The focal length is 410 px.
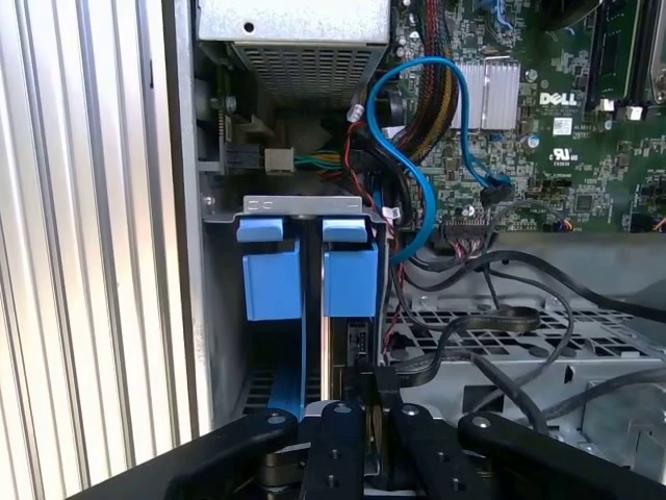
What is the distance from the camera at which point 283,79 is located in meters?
0.18

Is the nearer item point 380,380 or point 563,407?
point 380,380

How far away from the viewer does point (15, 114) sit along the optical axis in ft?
0.94

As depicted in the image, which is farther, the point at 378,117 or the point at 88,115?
the point at 88,115

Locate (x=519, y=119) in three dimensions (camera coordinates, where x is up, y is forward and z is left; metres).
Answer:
(0.093, 0.279, -0.127)

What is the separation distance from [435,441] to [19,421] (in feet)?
1.26

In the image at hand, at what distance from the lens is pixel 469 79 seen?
0.875ft

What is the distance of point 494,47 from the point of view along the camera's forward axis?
269mm

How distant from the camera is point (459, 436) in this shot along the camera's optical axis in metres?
0.10

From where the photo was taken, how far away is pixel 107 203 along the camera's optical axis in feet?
0.99

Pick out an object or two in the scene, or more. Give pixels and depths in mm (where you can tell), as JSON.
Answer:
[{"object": "light-blue data cable", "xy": [428, 200]}, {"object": "green motherboard", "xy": [583, 135], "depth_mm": 283}, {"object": "small dark connector", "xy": [359, 358], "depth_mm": 171}, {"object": "black cable", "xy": [491, 324]}, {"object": "disk", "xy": [326, 365], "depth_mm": 173}]

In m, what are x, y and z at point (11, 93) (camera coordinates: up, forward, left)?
(0.112, 0.283, 0.224)

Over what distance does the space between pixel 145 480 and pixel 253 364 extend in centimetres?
18.2

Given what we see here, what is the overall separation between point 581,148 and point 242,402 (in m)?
0.28

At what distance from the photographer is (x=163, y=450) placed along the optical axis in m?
0.35

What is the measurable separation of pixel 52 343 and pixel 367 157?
0.29m

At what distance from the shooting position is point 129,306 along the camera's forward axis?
319 mm

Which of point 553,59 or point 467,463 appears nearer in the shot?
point 467,463
